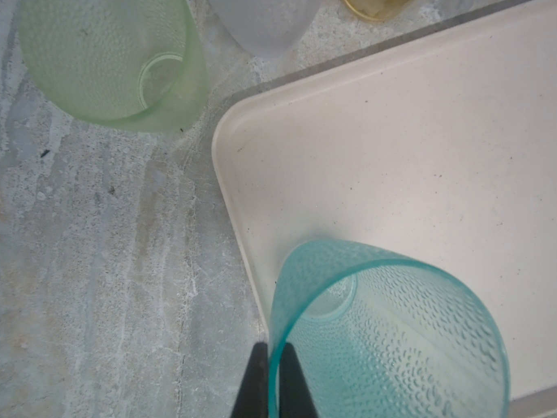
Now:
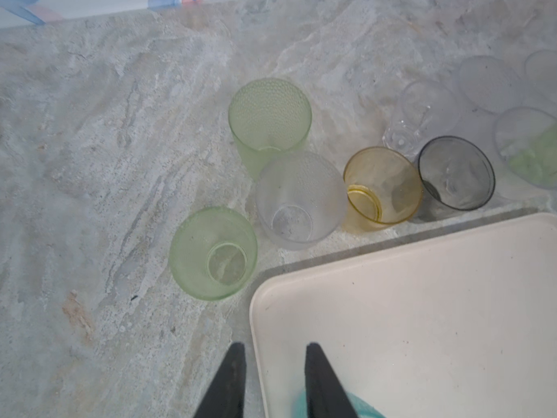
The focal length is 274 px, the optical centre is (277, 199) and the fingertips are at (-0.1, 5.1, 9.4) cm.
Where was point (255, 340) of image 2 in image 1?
[225, 193]
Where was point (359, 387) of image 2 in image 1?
[371, 236]
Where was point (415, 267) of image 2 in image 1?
[463, 66]
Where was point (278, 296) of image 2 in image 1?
[254, 131]
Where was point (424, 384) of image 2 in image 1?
[458, 223]
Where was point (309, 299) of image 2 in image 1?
[300, 131]
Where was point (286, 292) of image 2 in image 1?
[266, 124]
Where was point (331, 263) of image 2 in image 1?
[330, 70]
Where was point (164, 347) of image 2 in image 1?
[105, 214]
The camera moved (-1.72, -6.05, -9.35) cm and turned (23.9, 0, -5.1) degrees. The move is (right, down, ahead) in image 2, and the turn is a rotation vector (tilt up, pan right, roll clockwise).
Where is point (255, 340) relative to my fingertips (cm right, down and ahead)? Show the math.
In image 1: (225, 193)
Lens distortion: small
With the camera's turn undone = (225, 193) rotated by (-23.9, 0, 5.1) degrees = (216, 308)
Shift in x = 216 − 255 = -39 px
Pixels from centre = 216 − 277 = -61 px
Depth = (focal length × move right − pixels from centre × move ahead) / shift = (274 × (-1.72) − (-61) × (-9.35)) / (-39) = (-471.28 − 570.35) / (-39) = -1041.63 / (-39) = 26.7 cm
Right of the camera ≈ -2.2 cm
Down from the camera ≈ 12.8 cm
Offset = (right, down, depth) − fingertips = (-2.2, 12.8, 26.7) − (-0.1, 5.1, 9.4) = (-2.1, 7.7, 17.3) cm
Between the fingers? no
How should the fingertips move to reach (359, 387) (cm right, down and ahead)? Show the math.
In image 1: (371, 236)
Lens distortion: small
With the camera's turn undone = (371, 236) rotated by (-23.9, 0, 5.1) degrees = (377, 378)
Shift in x = 377 − 359 = 18 px
Pixels from centre = 377 − 277 = 100 px
Depth = (focal length × move right − pixels from centre × move ahead) / shift = (274 × (-1.72) − 100 × (-9.35)) / 18 = (-471.28 − (-935)) / 18 = 463.72 / 18 = 25.8 cm
Right of the camera ≈ 7.8 cm
Down from the camera ≈ 16.6 cm
Offset = (right, down, depth) − fingertips = (7.8, 16.6, 25.8) − (-0.1, 5.1, 9.4) = (7.9, 11.5, 16.4) cm
Between the fingers? no
